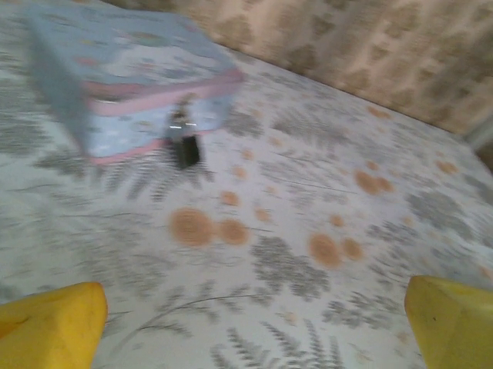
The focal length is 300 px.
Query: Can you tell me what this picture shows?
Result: A blurry view of a small box with a metal clasp on a surface covered in a leafy, floral pattern, with patterned fabric behind it and yellow gripper fingers at the lower corners.
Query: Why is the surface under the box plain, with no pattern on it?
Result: It isn't plain; it's covered with a pattern of leaves and orange round shapes.
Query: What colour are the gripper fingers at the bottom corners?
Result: Yellow
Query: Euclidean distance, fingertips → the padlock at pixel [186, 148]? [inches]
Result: 9.0 inches
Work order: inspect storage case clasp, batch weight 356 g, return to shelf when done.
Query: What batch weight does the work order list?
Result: 356 g
